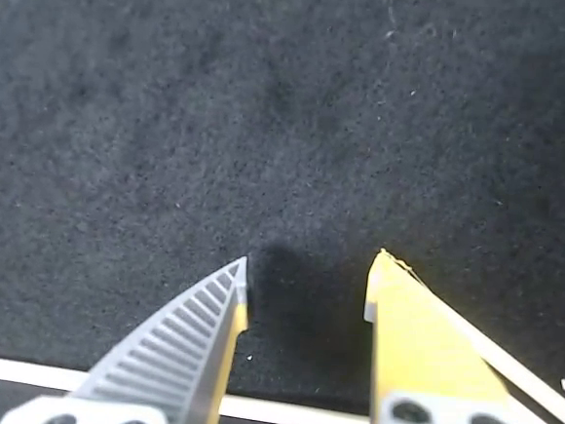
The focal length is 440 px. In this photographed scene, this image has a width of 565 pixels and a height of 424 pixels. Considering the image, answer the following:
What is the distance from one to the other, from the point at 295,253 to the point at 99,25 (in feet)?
0.272

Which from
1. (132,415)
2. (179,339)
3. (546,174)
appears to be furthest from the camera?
(546,174)

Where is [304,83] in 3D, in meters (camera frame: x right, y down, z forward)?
(0.006, -0.035, 0.119)

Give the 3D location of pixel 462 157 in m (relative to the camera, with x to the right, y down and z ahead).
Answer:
(0.049, -0.015, 0.121)

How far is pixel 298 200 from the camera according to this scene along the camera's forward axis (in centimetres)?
12.7

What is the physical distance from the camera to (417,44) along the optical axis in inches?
4.51

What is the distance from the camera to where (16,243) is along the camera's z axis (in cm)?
13.6

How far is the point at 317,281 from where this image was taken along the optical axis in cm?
13.3

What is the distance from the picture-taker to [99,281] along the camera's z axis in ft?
0.452

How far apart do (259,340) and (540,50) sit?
4.40 inches

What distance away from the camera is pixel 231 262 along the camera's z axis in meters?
0.133

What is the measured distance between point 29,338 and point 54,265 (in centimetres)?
2.8

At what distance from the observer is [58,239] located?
5.32 inches

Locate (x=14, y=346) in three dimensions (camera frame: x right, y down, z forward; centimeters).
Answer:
(-8.8, 4.4, 14.6)

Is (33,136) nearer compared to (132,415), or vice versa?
(132,415)

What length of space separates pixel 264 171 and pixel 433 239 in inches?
2.04

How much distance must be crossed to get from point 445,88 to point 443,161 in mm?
19

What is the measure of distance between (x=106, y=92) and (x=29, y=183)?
37 millimetres

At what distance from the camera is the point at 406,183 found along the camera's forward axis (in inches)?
4.87

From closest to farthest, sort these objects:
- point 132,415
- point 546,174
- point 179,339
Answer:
point 132,415, point 179,339, point 546,174

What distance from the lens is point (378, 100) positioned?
0.389ft

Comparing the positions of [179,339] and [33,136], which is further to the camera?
[33,136]

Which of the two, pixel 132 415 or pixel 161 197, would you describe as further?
pixel 161 197
